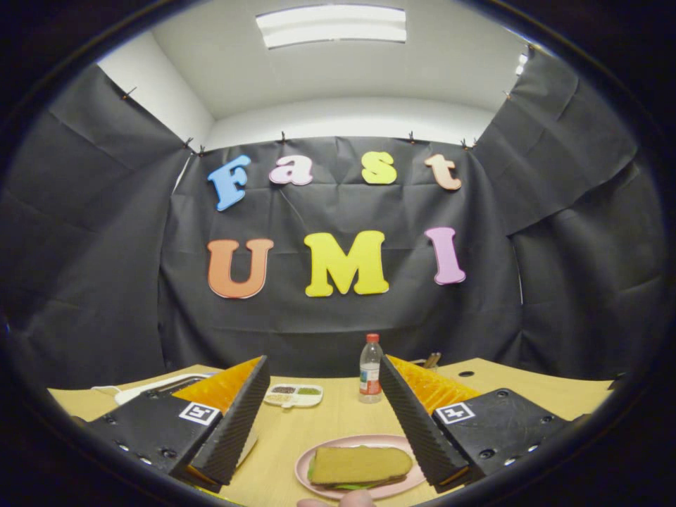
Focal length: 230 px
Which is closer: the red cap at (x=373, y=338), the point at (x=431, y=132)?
red cap at (x=373, y=338)
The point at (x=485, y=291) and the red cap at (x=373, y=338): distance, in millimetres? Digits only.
742
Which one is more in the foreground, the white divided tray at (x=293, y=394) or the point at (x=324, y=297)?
white divided tray at (x=293, y=394)
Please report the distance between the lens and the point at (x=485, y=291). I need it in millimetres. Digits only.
916
